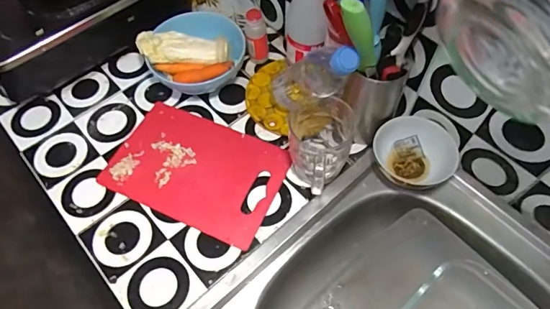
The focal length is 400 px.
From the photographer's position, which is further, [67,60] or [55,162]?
[67,60]

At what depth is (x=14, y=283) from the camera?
1.303 meters

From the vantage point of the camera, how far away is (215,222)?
0.604 metres

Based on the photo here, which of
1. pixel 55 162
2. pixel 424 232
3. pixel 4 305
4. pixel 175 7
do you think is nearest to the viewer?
pixel 424 232

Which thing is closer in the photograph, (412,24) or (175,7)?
(412,24)

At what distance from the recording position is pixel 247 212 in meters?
0.610

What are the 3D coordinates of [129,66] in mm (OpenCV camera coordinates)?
(-274, -166, 755)

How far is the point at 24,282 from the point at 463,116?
1397 mm

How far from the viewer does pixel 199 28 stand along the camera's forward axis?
733 mm

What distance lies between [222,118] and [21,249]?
3.536 feet

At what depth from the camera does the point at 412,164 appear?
0.619m

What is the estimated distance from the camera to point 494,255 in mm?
579

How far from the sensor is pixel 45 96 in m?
0.716

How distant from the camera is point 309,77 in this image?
562 millimetres

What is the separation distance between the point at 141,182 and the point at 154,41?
23.7 cm

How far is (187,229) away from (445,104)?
16.37 inches

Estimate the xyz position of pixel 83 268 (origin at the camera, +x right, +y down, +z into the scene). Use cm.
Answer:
(-63.8, 37.9, 133.6)

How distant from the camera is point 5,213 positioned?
140.2 centimetres

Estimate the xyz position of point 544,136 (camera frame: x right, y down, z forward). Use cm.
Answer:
(32.5, -2.2, 48.4)

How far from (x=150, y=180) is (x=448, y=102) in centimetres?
45.9

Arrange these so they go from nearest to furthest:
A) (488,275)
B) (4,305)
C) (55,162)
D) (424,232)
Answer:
1. (488,275)
2. (424,232)
3. (55,162)
4. (4,305)

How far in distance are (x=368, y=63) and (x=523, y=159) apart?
0.243 metres

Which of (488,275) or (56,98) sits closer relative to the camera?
(488,275)
